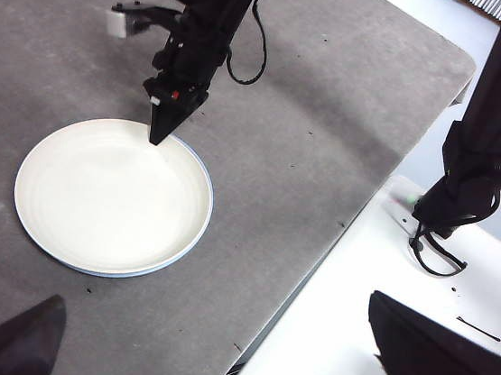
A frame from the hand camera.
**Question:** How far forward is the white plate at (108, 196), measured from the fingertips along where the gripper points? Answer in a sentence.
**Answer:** In the gripper's forward direction, the gap from the tips to the white plate at (108, 196) measures 341 millimetres.

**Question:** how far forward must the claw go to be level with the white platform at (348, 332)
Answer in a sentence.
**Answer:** The forward distance from the fingertips along the gripper's axis to the white platform at (348, 332) is 268 millimetres.

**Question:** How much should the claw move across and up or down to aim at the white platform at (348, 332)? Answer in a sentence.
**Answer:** The end effector points straight at the white platform at (348, 332) after shifting 141 millimetres right and 216 millimetres down.

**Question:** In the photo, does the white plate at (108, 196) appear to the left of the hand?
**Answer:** Yes

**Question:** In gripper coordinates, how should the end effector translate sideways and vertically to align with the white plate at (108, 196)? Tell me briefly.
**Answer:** You'd move 128 millimetres left and 85 millimetres down.

